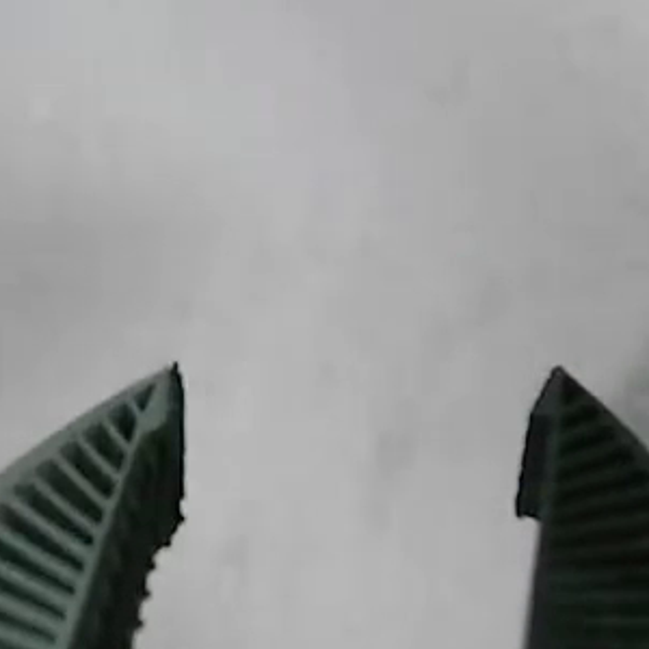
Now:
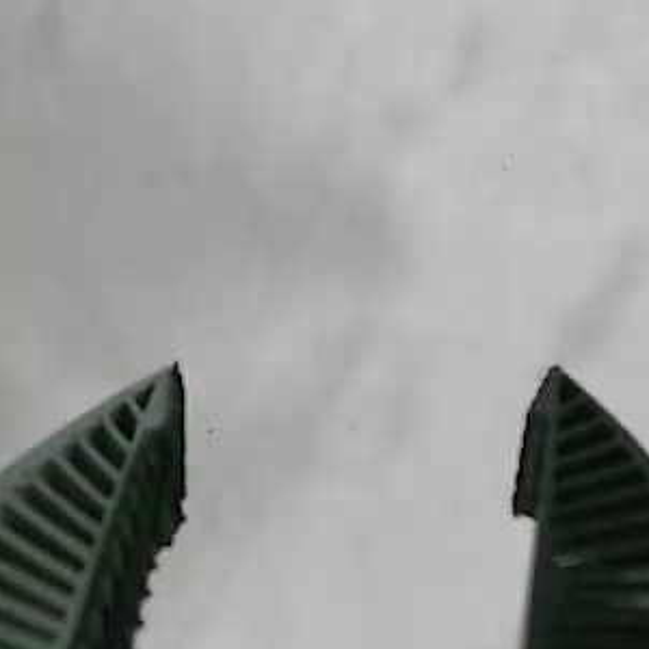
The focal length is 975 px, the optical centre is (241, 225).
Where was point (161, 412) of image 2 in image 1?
on the gripper
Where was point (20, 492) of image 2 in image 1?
on the gripper
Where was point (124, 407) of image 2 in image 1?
on the gripper
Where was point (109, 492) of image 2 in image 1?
on the gripper
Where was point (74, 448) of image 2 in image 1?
on the gripper
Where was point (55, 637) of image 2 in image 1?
on the gripper
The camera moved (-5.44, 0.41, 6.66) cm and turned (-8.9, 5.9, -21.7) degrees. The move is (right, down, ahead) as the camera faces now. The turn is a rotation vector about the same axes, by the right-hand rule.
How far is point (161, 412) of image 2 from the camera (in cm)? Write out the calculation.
Match in image 1: it moves with the camera, so can't triangulate
Estimated depth ≈ 11.3 cm
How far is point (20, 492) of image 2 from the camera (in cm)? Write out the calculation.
Match in image 1: it moves with the camera, so can't triangulate
Estimated depth ≈ 9.9 cm
